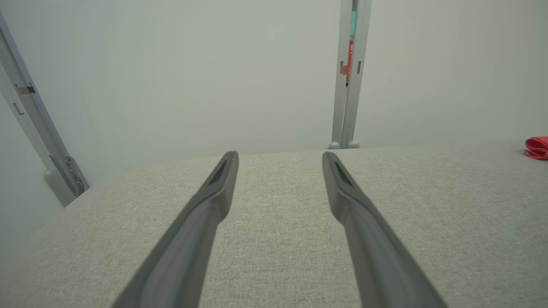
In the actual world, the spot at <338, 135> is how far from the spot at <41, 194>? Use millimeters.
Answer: ~973 mm
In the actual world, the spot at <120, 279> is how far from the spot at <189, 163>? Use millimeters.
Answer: ~231 mm
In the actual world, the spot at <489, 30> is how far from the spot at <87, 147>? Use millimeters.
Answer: ~1348 mm
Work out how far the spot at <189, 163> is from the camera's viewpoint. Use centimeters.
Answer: ~40.8 cm
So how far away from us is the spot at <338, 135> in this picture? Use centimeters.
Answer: ~71.7 cm
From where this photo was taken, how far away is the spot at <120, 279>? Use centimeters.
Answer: ~19.9 cm
